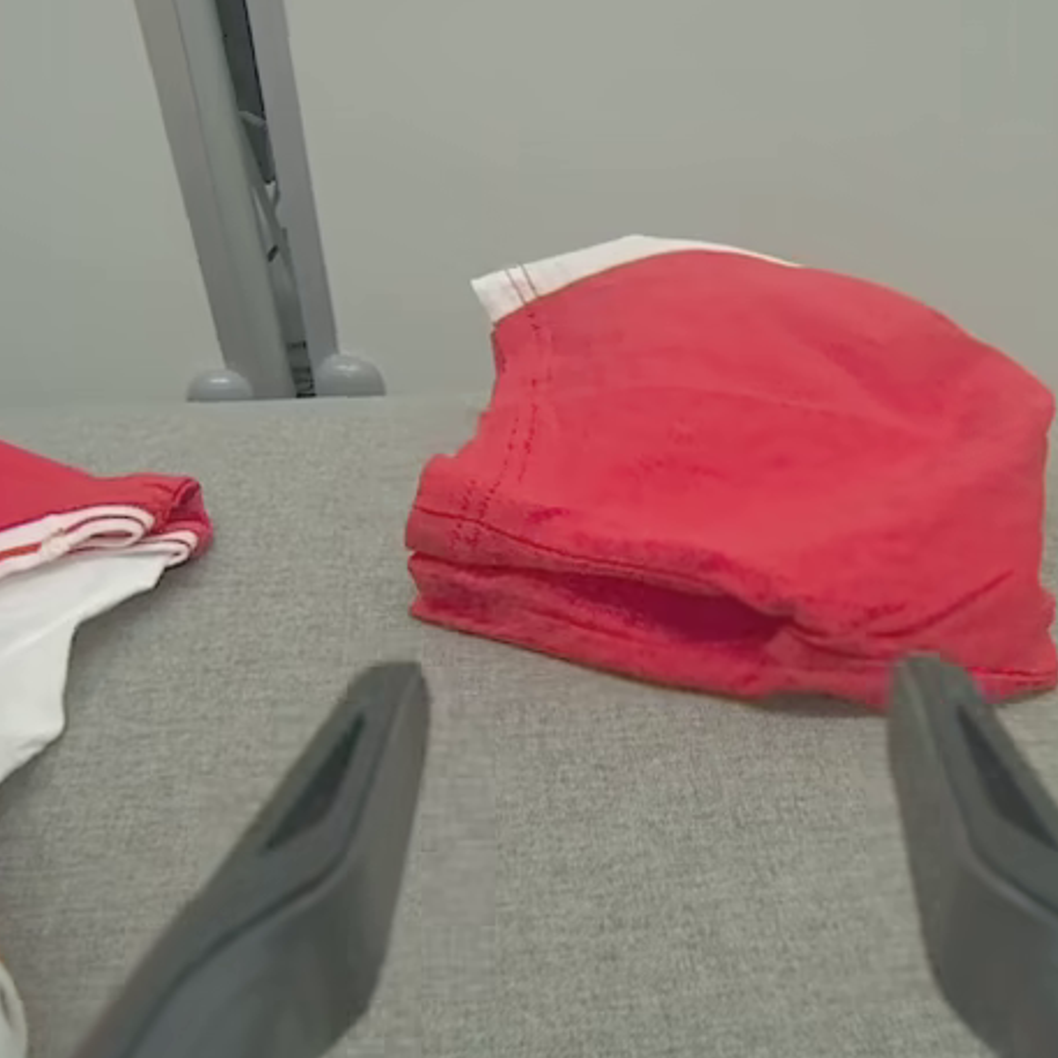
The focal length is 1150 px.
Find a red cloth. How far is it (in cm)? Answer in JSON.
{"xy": [730, 515], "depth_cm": 26.6}
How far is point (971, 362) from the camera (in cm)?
32.1
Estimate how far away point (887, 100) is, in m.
0.63
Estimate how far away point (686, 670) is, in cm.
26.0
